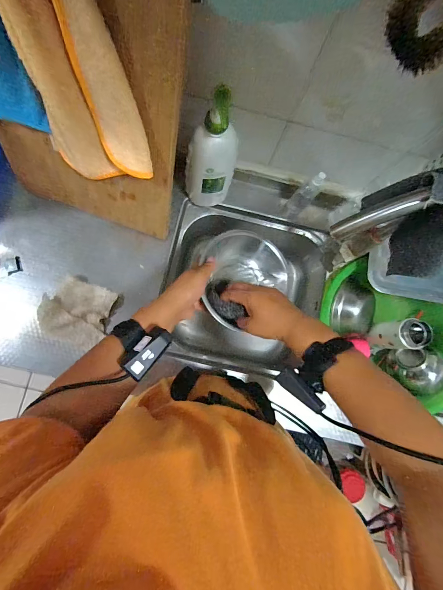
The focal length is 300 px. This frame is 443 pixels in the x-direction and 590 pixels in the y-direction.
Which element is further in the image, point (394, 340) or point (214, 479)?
point (394, 340)

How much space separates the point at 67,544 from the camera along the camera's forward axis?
165mm

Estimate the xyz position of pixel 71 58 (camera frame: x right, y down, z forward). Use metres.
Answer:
(-0.182, -0.287, 0.352)

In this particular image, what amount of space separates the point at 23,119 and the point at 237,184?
42.4 centimetres

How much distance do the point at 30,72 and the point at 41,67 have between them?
15mm

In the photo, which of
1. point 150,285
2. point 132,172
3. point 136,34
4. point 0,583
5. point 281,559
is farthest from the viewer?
point 150,285

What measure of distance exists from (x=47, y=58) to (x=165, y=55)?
0.141 meters

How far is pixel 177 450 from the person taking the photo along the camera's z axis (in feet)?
0.801

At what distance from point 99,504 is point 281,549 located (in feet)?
0.398

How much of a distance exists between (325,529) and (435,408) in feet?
2.059

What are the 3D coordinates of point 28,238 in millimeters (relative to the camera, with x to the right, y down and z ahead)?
(-419, -123, 627)

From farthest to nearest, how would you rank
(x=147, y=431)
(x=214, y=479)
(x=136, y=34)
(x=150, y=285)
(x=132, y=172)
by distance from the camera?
(x=150, y=285) → (x=132, y=172) → (x=136, y=34) → (x=147, y=431) → (x=214, y=479)

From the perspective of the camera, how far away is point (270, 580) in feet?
0.582

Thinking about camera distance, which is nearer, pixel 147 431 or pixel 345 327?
pixel 147 431

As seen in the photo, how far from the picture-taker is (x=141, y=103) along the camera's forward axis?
40.5 cm

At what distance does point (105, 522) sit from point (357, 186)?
2.355 ft

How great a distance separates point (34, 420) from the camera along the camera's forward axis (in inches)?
11.47

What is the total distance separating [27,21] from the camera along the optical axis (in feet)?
1.027

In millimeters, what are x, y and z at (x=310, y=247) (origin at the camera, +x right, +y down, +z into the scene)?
(237, -126, 805)

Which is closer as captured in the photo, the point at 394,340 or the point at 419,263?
the point at 419,263

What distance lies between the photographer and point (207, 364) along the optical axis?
0.645 m

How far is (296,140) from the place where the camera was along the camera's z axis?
0.636m

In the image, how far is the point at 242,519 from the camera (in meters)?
0.206
